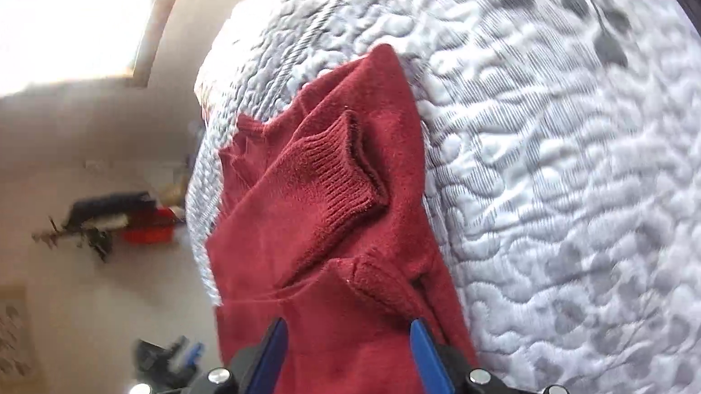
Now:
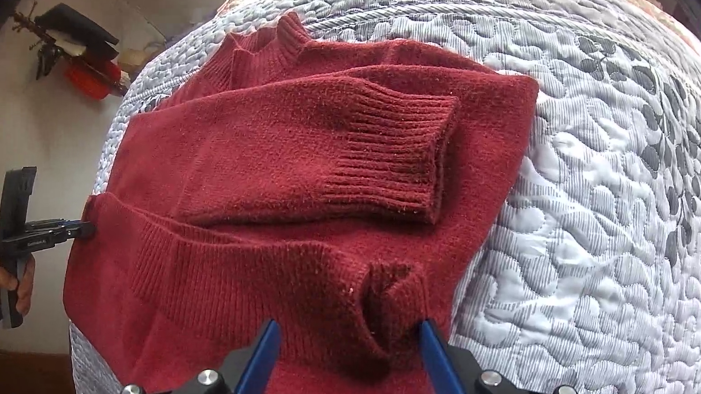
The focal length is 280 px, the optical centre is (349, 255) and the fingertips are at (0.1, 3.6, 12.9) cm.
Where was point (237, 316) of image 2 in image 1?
[333, 328]
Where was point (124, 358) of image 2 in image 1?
out of view
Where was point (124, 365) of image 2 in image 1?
out of view
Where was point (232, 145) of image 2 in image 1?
[274, 225]
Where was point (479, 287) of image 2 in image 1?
[451, 220]
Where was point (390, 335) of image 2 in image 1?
[387, 297]
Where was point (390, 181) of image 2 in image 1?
[353, 194]
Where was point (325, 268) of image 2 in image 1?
[341, 272]
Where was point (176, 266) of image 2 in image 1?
[288, 318]
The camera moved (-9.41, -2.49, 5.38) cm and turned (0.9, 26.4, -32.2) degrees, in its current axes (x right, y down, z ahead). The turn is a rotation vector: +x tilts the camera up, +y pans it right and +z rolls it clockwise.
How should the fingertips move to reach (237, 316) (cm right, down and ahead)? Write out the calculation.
In image 1: (333, 328)
Lens distortion: small
Without the rotation = (333, 328) rotated by (-0.9, -26.4, 32.2) degrees = (148, 282)
Shift in x = 148 − 237 = -89 px
Pixels from centre = 148 − 349 = -201 px
Depth = (focal length × move right − pixels from centre × move ahead) ÷ shift = (280 × (-9.41) − (-201) × 5.38) ÷ (-89) = (-2634.8 − (-1081.38)) ÷ (-89) = -1553.42 ÷ (-89) = 17.5 cm
Right of the camera ≈ -7.6 cm
Down from the camera ≈ 4.1 cm
From the fingertips = (right, down, depth) − fingertips = (-7.6, 4.1, 17.5) − (0.1, 3.6, 12.9) = (-7.7, 0.5, 4.6) cm
If I closed now, would that point be between the fingertips? no
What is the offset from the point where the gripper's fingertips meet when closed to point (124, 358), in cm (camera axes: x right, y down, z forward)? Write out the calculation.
In image 1: out of view, so can't triangulate
Depth ≈ 20.1 cm
Right of the camera ≈ -23.1 cm
Down from the camera ≈ 10.6 cm
From the fingertips = (right, down, depth) − fingertips = (-23.1, 10.6, 20.1) − (0.1, 3.6, 12.9) = (-23.2, 7.0, 7.2) cm
If I closed now, would that point be between the fingertips? no
